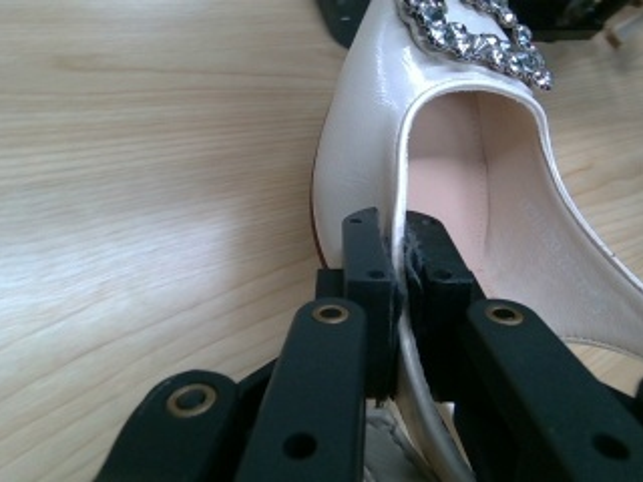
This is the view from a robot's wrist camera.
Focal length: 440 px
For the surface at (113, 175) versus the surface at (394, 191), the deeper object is the surface at (113, 175).
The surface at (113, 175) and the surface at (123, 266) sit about 1.4 in from each other.
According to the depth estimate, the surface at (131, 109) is 6.8 in from the camera.
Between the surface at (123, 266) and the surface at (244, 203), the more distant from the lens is the surface at (244, 203).
